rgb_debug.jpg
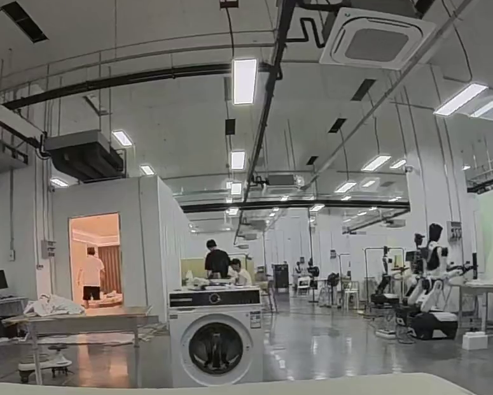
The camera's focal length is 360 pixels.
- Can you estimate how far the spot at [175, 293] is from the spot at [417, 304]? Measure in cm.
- Close to 404 centimeters.
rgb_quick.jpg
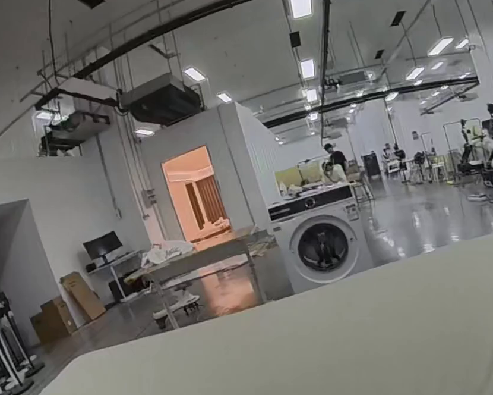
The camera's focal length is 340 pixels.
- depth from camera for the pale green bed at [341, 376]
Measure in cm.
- I'd say 57 centimeters.
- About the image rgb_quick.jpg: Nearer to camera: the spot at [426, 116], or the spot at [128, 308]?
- Should be the spot at [128, 308].
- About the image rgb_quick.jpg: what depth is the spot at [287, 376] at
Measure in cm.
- The depth is 64 centimeters.
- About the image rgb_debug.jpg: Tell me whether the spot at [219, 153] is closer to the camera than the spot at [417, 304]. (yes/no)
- no
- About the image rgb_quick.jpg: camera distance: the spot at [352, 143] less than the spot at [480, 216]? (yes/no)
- no
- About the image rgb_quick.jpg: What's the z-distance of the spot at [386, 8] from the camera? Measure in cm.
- Approximately 809 centimeters.
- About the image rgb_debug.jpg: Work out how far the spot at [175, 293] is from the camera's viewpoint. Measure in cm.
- Around 220 centimeters.
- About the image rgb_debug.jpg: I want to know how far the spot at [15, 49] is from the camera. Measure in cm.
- I'd estimate 568 centimeters.
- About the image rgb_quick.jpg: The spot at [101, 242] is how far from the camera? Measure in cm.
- Roughly 626 centimeters.
